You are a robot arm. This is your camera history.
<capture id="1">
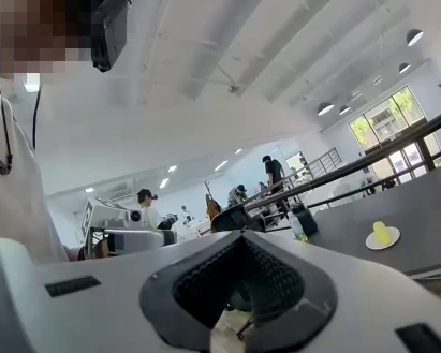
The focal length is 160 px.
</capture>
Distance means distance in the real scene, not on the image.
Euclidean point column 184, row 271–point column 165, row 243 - 141 mm.
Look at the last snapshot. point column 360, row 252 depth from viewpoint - 281 mm.
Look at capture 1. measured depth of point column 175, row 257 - 81 mm.
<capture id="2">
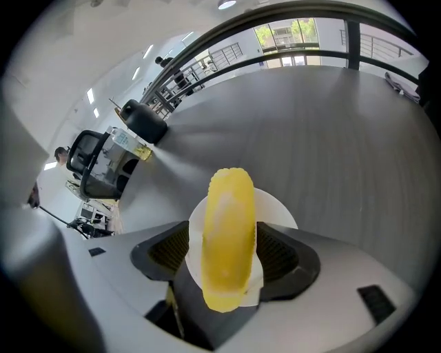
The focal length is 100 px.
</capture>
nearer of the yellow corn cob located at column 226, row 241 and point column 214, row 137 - The yellow corn cob located at column 226, row 241.
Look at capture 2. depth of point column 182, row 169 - 220 mm.
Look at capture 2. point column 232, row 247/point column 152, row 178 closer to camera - Point column 232, row 247.
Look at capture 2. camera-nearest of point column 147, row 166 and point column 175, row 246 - Point column 175, row 246.
